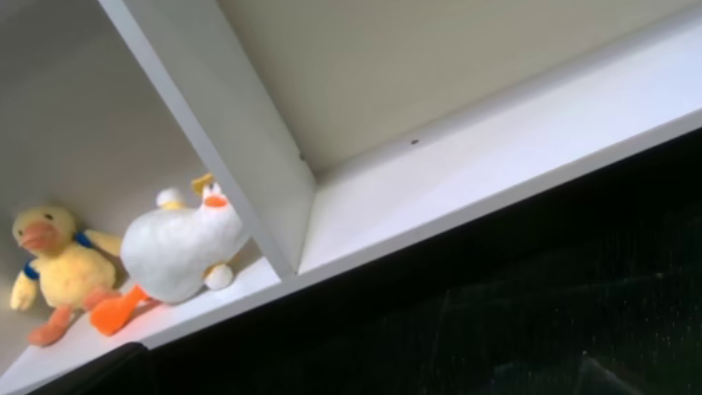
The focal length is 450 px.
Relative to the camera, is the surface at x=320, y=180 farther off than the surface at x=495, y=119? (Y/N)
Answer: Y
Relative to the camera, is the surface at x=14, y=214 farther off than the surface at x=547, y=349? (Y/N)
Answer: Y
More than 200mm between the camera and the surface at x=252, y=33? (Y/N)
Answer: Y
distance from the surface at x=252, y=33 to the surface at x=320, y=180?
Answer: around 163mm
